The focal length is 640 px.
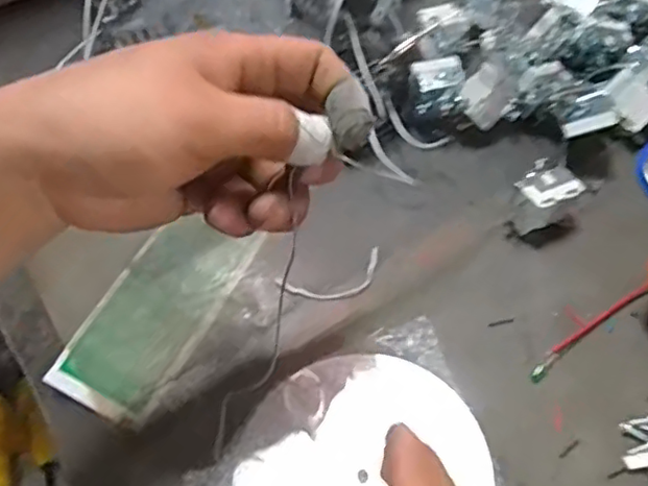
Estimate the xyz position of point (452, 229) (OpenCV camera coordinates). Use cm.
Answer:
(8.0, -0.8, 39.1)

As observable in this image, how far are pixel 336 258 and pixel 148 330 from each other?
0.113 metres

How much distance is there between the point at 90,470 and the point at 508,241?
26.4cm

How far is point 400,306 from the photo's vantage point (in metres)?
0.360

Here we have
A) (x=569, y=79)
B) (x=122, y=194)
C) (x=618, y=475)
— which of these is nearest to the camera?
(x=122, y=194)

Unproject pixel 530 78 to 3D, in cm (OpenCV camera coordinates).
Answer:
(13.6, -10.8, 40.7)

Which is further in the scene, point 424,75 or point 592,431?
point 424,75

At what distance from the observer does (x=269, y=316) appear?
358 millimetres

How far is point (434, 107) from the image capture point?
0.399m

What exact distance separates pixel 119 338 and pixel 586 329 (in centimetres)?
26.1

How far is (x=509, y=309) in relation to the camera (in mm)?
364

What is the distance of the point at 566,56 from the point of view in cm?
43.9

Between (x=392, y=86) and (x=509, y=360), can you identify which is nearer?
(x=509, y=360)

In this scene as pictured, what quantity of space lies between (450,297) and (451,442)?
87mm

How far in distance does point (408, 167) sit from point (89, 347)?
219 mm

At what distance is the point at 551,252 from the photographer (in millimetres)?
383

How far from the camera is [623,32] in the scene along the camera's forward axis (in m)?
0.439

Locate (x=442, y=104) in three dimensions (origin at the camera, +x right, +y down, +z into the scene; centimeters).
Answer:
(7.6, -8.8, 39.9)

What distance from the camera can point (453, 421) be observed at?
313 mm

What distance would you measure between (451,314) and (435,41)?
0.182 m

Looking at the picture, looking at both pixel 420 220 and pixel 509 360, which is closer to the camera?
pixel 509 360

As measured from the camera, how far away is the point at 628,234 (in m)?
0.389

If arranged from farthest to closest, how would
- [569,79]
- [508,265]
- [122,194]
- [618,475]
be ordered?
1. [569,79]
2. [508,265]
3. [618,475]
4. [122,194]
